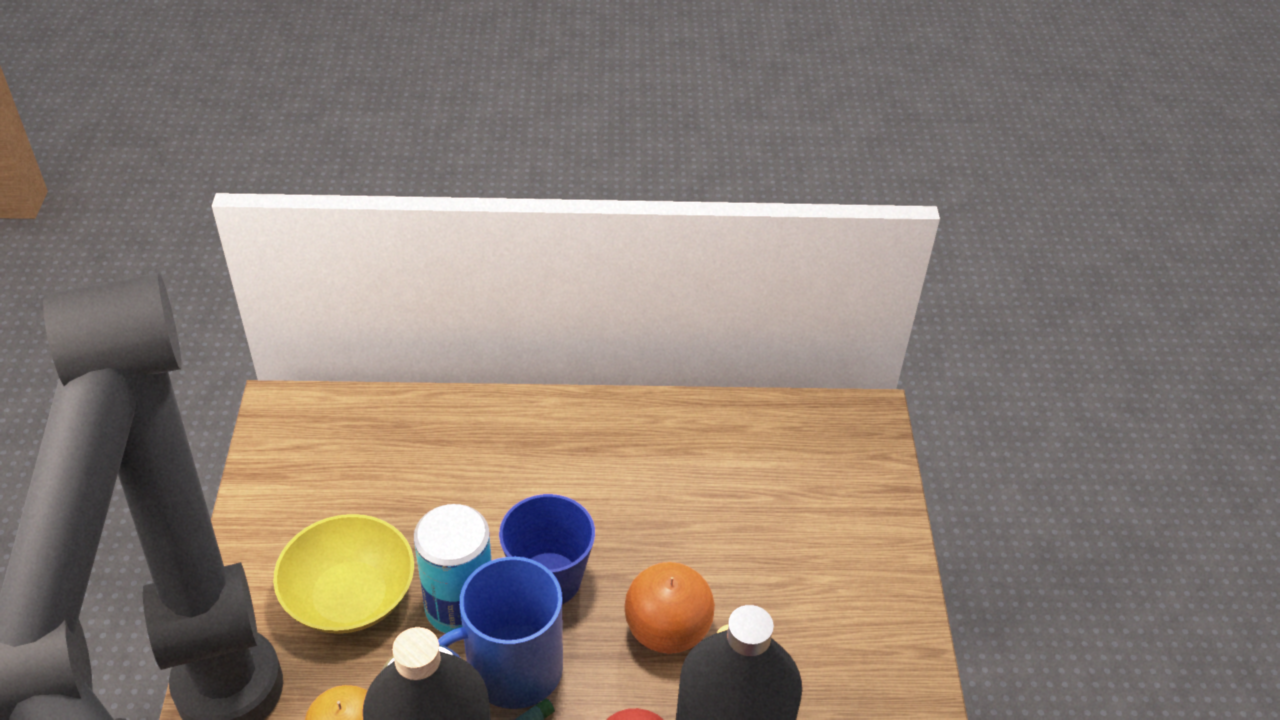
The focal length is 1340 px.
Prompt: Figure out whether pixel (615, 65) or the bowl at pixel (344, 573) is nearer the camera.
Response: The bowl at pixel (344, 573)

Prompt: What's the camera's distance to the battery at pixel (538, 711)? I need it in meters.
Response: 1.18 m

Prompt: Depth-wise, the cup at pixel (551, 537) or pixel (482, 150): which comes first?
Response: The cup at pixel (551, 537)

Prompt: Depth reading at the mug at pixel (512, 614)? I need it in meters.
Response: 1.24 m

